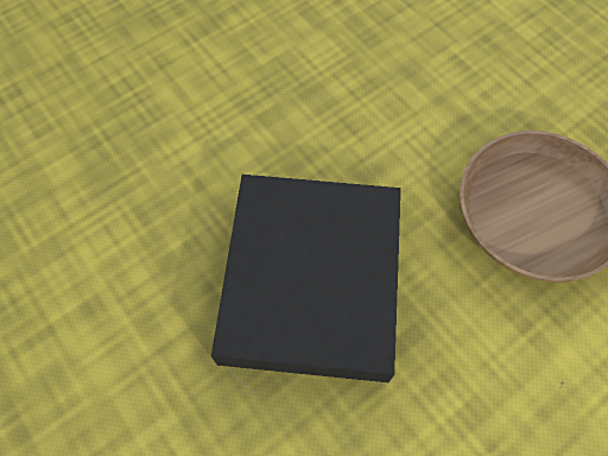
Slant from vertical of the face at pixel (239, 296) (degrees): 90 degrees
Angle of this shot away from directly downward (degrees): 25 degrees
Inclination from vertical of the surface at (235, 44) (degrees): 90 degrees
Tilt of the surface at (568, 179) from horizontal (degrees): 0 degrees
